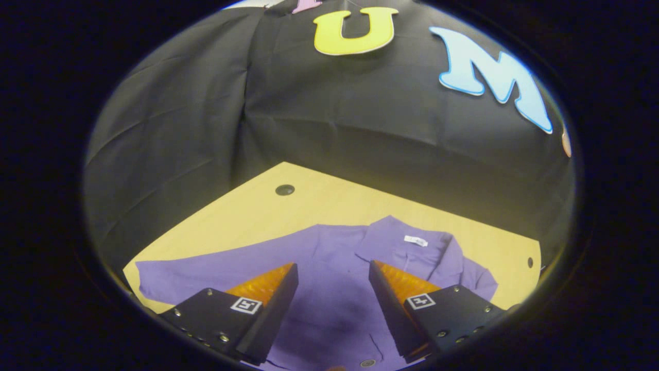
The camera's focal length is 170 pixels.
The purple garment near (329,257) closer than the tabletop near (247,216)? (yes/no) Yes.
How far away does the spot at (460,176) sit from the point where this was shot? Around 32.0 cm.
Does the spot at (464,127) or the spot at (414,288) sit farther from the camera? The spot at (464,127).
